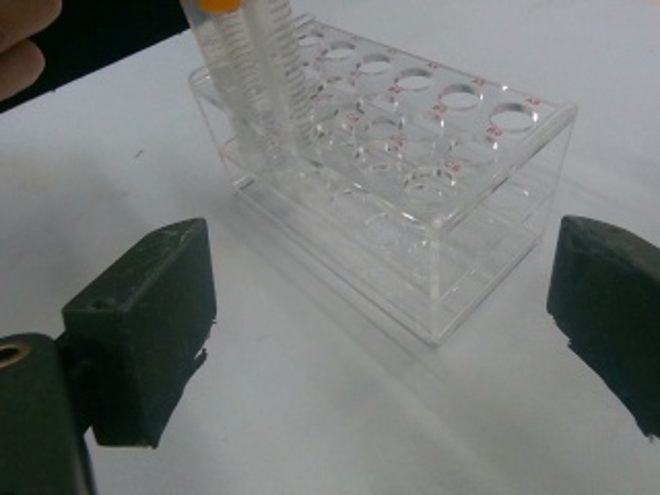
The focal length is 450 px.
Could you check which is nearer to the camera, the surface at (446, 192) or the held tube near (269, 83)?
the surface at (446, 192)
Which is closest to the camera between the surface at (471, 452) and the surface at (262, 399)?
the surface at (471, 452)
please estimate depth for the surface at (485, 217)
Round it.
~22 cm
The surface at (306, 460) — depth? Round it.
~17 cm
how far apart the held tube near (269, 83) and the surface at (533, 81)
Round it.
~21 cm
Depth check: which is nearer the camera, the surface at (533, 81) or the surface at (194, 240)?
the surface at (194, 240)
